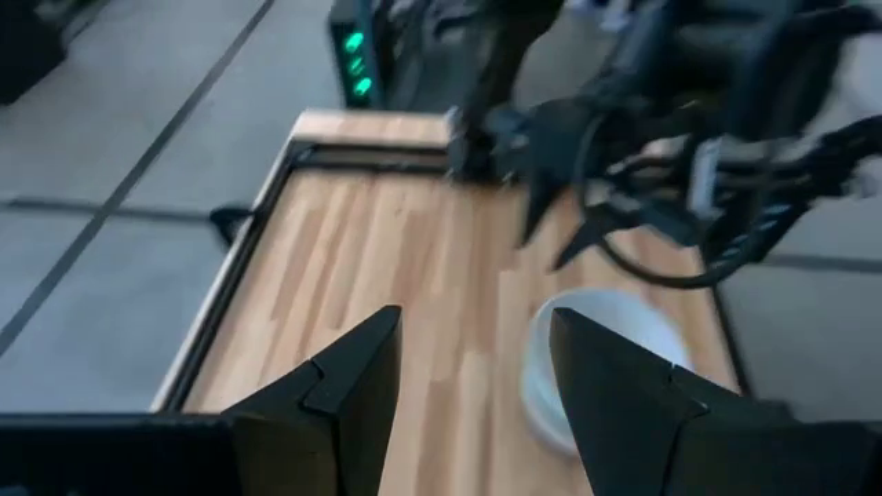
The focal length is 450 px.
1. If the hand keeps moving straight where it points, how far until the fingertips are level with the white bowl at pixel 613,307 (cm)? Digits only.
33.6
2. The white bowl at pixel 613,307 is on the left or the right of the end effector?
right
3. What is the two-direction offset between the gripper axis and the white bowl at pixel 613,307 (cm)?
right by 17.2, down by 16.6
